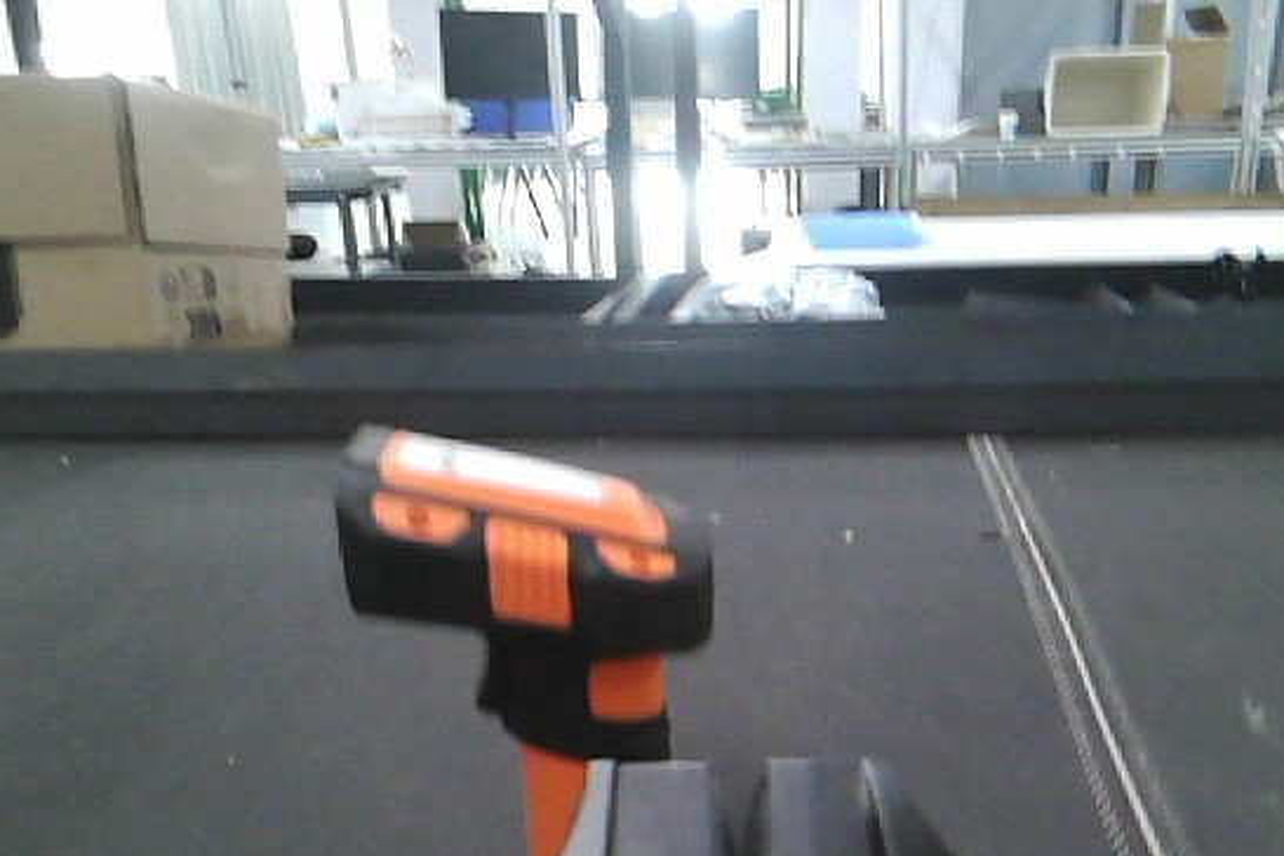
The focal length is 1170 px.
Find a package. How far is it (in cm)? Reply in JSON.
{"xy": [135, 233], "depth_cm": 96.4}
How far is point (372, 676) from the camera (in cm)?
58.4
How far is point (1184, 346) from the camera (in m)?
0.889
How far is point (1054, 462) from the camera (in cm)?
85.7
